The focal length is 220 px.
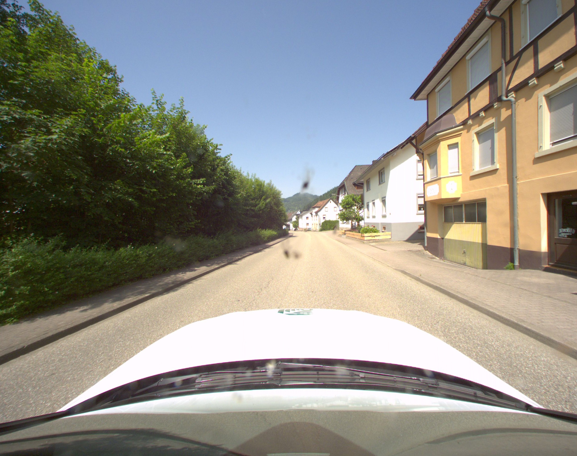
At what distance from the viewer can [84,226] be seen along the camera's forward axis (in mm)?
7465

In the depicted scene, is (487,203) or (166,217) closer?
(487,203)

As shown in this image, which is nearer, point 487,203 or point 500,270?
point 500,270

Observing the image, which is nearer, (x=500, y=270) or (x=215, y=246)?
(x=500, y=270)

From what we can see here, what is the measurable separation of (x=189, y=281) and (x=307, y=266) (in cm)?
430

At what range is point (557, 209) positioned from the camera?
279 inches

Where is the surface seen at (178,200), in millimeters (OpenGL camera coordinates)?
(-5501, 1247, -10397)

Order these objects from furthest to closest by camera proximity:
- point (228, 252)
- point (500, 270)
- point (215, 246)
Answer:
point (228, 252) → point (215, 246) → point (500, 270)

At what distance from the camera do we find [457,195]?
9761mm

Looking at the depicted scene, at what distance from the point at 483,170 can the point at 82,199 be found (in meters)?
14.1

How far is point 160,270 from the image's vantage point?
8048mm

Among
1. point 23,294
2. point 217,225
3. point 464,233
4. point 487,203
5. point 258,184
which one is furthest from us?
point 258,184

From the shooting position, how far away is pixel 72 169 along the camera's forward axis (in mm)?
5972

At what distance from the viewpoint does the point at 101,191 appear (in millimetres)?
7061

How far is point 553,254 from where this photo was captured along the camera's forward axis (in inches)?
246

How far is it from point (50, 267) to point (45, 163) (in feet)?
9.60

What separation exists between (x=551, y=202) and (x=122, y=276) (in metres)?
12.7

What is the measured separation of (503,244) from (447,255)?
12.1ft

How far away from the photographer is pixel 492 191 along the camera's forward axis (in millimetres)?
7961

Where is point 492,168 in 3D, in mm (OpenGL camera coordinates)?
(7339, 2118, -7930)

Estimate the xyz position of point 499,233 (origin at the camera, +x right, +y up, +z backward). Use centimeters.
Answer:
(745, -23, -777)

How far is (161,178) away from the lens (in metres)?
9.42

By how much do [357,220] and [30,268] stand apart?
31031 millimetres
